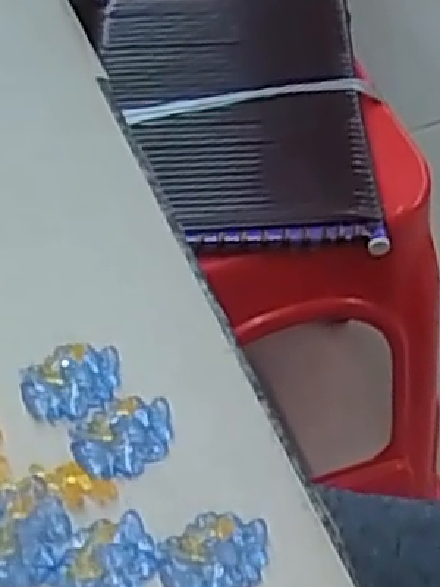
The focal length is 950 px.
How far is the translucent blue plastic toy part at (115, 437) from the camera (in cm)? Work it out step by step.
Endpoints: (71, 437), (172, 437)
Real size ~ 3.8 cm
Size in pixels = 172 - 71 = 101 px
Depth = focal length * real size / size in pixels = 950 * 3.8 / 101 = 35.7 cm
